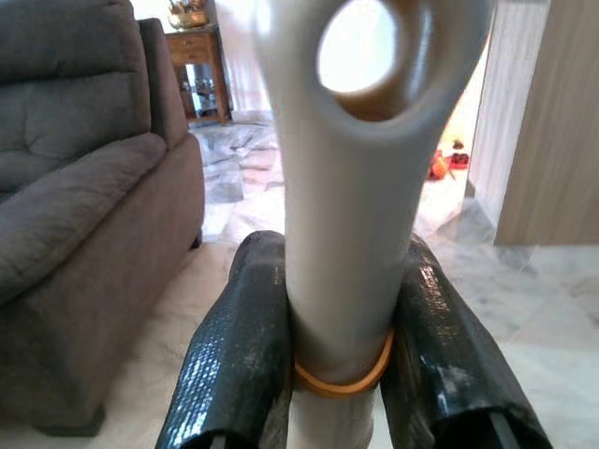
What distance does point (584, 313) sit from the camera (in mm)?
1112

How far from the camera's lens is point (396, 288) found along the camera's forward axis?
0.064 meters

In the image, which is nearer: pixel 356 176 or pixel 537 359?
pixel 356 176

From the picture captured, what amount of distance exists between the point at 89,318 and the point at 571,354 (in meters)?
1.198

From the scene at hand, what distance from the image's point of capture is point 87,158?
0.979m

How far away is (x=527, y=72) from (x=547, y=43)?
0.120 metres

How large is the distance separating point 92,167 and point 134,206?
5.20 inches

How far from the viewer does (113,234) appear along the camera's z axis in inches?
35.19

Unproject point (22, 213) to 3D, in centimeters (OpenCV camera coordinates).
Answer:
(-60.4, -2.1, 81.6)

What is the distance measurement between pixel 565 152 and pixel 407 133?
1.413 meters

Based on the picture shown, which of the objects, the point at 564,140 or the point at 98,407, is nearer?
the point at 98,407

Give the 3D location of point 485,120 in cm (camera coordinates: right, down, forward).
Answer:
(73.3, -41.5, 152.4)

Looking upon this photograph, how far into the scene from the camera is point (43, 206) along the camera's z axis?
2.713ft

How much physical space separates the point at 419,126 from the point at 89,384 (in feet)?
3.310

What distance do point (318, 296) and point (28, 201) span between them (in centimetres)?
99.8

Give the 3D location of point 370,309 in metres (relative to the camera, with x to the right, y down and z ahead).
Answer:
(0.011, 0.014, 0.061)

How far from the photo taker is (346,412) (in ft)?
0.257

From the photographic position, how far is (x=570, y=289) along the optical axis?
3.945ft

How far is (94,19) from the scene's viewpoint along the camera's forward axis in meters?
0.971

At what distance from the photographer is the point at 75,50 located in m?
0.996

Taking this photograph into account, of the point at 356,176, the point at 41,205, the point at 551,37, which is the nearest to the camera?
the point at 356,176

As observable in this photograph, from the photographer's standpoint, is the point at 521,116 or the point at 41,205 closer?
the point at 41,205

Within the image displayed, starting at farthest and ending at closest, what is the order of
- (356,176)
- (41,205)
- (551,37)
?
(551,37), (41,205), (356,176)
